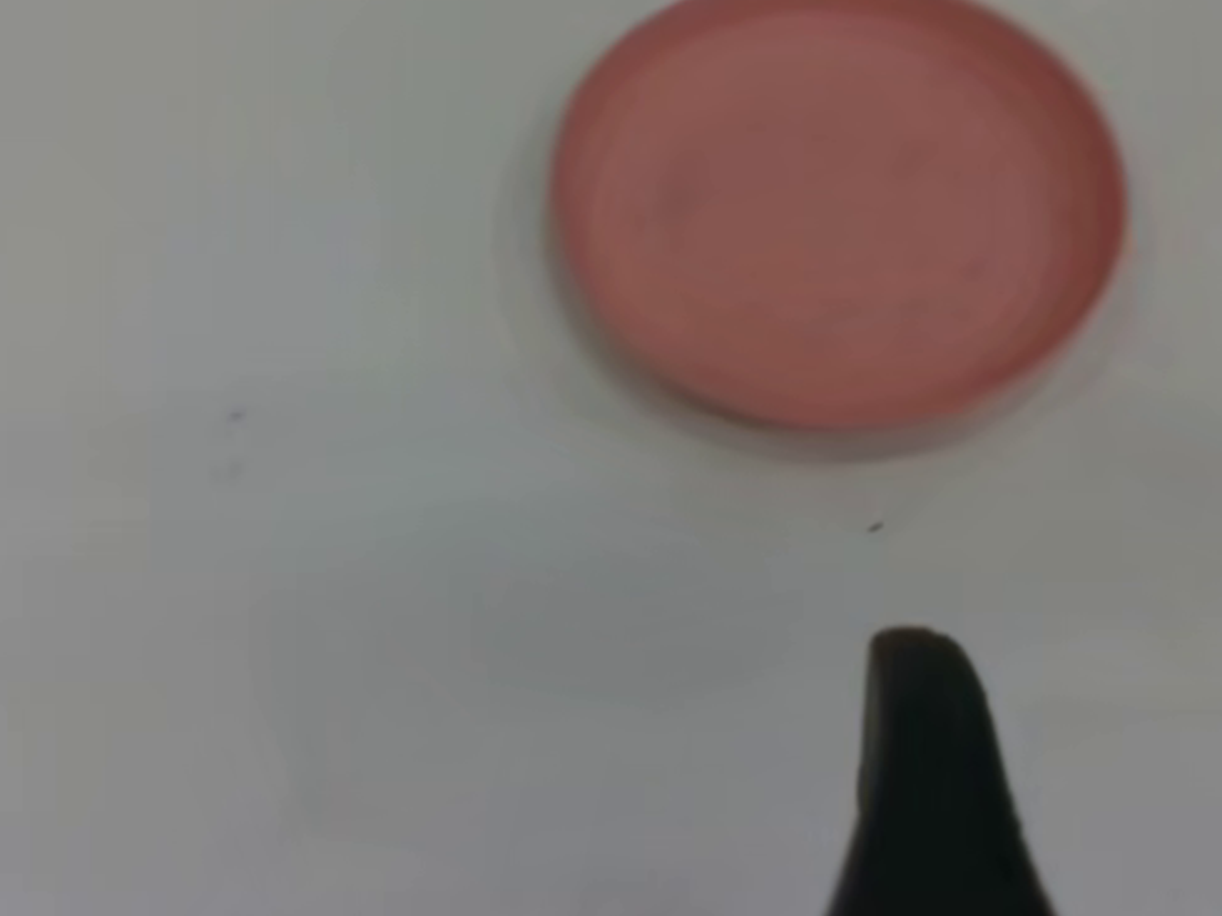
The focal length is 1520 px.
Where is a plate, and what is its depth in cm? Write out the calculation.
Pixel: (842, 195)
Endpoints: (551, 201), (1126, 201)
Size in pixels = 1126 - 551 = 575 px
True size ≈ 20.0 cm
Distance from the camera = focal length × true size / size in pixels = 1520 × 20.0 / 575 = 52.9 cm
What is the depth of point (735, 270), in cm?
52.9
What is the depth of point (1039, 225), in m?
0.538
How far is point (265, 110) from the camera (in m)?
0.567
